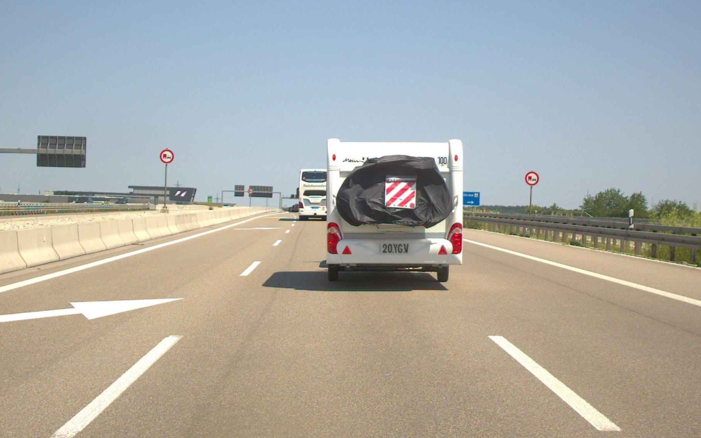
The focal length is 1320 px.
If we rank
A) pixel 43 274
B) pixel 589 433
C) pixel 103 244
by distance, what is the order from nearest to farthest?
pixel 589 433 < pixel 43 274 < pixel 103 244

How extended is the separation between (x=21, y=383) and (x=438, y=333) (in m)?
5.63

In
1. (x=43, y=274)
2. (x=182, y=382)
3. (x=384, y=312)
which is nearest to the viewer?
(x=182, y=382)

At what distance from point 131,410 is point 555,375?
13.1 feet

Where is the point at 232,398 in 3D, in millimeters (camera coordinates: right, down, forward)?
(-898, 1355, 10067)

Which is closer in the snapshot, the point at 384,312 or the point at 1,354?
the point at 1,354

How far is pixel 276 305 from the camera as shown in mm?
18762

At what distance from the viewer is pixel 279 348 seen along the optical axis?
13286 millimetres

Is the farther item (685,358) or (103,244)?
(103,244)

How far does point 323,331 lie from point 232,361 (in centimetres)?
304

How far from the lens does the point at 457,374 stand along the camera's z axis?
1154 cm

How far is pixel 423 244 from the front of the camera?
2070cm

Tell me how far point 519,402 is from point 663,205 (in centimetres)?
2993

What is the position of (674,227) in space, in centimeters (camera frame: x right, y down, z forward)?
(900, 24, 3671)

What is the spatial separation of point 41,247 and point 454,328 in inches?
623

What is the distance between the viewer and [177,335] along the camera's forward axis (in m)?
14.6

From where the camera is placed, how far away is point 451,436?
8518 millimetres

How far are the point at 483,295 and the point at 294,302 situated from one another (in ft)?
11.0

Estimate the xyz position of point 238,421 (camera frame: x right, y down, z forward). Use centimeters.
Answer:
(-76, 137, 903)

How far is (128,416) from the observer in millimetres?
9197

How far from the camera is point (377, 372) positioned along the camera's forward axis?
1152cm

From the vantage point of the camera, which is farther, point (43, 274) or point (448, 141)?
point (43, 274)

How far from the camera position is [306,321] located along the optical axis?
1643cm
